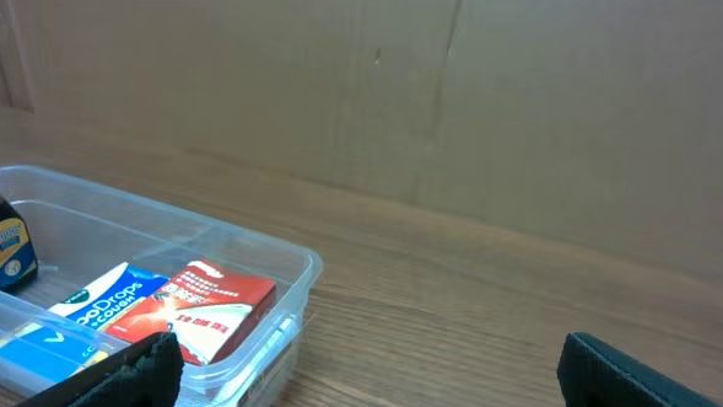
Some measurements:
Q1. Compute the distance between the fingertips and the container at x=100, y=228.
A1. 368mm.

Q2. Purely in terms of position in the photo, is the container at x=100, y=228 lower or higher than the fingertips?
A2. Higher.

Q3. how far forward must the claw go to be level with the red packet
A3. 141mm.

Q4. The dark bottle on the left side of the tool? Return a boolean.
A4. True

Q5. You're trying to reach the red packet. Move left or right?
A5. Left.

